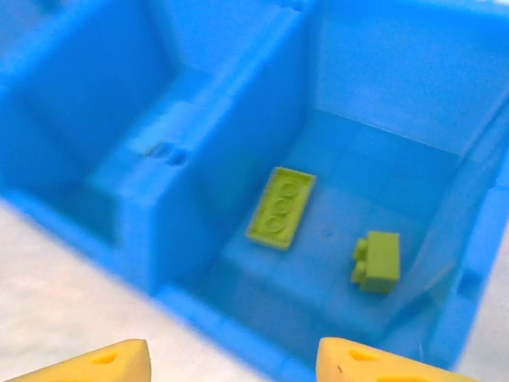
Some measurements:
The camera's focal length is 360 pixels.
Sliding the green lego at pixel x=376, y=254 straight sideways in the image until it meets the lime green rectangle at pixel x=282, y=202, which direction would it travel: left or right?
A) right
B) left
B)
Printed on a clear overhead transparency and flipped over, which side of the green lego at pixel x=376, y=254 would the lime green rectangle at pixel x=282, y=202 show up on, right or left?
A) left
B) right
B)
